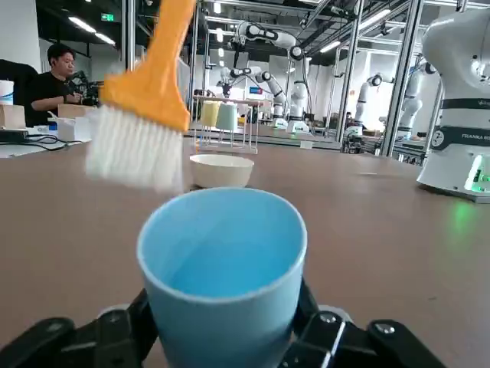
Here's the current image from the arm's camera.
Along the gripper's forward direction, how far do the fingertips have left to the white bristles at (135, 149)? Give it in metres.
About 0.035 metres
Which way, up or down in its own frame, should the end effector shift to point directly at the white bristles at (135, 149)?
Up
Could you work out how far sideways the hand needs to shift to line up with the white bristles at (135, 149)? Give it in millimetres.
61 millimetres to the left
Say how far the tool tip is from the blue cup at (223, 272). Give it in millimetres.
About 11 millimetres
